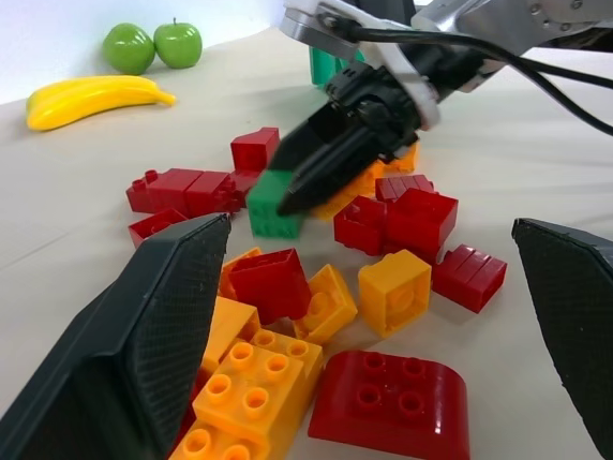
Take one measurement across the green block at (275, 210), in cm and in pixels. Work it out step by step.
Real size ≈ 4.6 cm
Opposite edges: (275, 171), (275, 237)
Size in the image = 237 - 171 = 66 px
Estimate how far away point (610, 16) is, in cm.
23.2
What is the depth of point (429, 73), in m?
0.246
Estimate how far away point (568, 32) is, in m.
0.242
